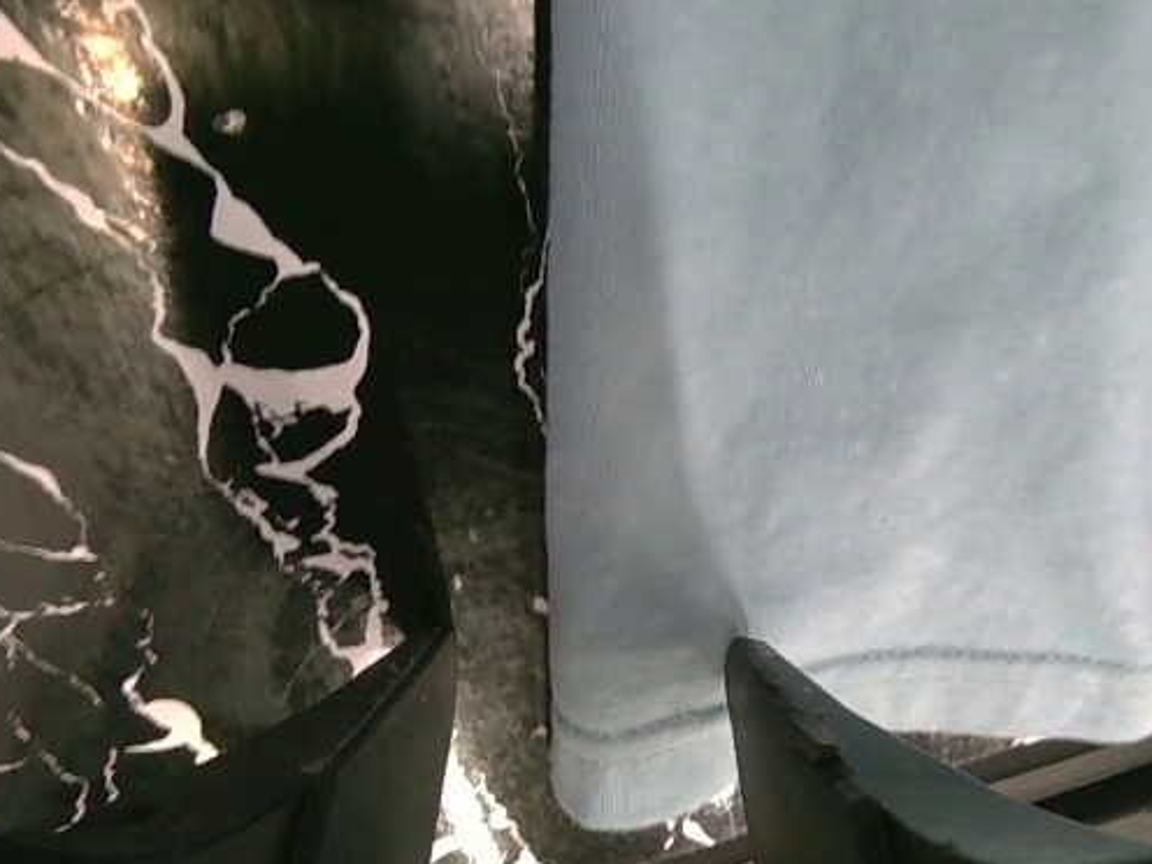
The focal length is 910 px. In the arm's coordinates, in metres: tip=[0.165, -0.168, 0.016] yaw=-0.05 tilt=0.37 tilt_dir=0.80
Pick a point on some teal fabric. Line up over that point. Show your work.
Teal fabric: at (941, 303)
Spot straight below the gripper: (587, 649)
Offset right in the image ≈ 0.053 m
Offset up in the image ≈ 0.056 m
Image right, in the arm's axes = (cos(yaw), sin(yaw)) = (cos(-0.05), sin(-0.05)) = (0.999, -0.050)
Image up, in the arm's axes = (-sin(yaw), cos(yaw)) = (0.050, 0.999)
Move = offset right × image right + offset up × image up = 0.053 × (0.999, -0.050) + 0.056 × (0.050, 0.999) = (0.056, 0.053) m
New position = tip + move = (0.165, -0.168) + (0.056, 0.053) = (0.221, -0.115) m
Length of the move = √(0.056² + 0.053²) = 0.077 m
Lined up before moving (within 0.02 m)? 0.077 ≥ 0.02, so no
